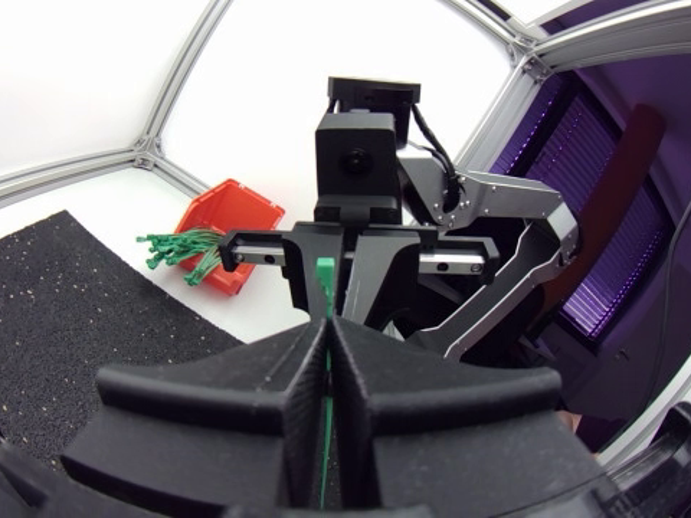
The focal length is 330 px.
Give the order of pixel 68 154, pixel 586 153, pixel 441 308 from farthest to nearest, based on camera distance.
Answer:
pixel 586 153 > pixel 441 308 > pixel 68 154

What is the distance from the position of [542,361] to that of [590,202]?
124.6cm

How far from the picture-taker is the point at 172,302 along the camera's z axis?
1.418 feet

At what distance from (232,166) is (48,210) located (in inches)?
18.17

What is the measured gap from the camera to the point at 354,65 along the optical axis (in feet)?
2.129

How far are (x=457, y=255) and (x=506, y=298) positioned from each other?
0.281 meters

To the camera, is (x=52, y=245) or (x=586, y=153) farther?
(x=586, y=153)

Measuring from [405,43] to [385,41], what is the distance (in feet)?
0.155

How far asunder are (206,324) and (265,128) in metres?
0.487

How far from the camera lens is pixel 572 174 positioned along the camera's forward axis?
88.89 inches

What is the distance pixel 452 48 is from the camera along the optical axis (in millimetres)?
619

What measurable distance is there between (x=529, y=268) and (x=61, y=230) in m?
0.696

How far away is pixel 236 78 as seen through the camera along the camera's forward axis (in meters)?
0.664

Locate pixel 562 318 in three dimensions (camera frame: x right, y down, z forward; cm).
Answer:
(214.2, 62.6, 268.3)

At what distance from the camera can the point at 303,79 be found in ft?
2.181

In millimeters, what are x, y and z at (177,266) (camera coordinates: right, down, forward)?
(-291, 18, 517)

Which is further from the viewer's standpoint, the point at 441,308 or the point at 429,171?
the point at 441,308

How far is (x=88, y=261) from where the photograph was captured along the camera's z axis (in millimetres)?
372

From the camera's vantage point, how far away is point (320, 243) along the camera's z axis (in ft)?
0.524

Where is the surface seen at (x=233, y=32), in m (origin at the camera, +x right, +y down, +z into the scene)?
(-0.265, -0.545, 0.615)

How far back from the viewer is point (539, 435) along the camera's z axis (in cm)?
3.4

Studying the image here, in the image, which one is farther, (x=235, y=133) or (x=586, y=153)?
(x=586, y=153)

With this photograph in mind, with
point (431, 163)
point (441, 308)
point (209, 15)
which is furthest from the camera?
point (441, 308)
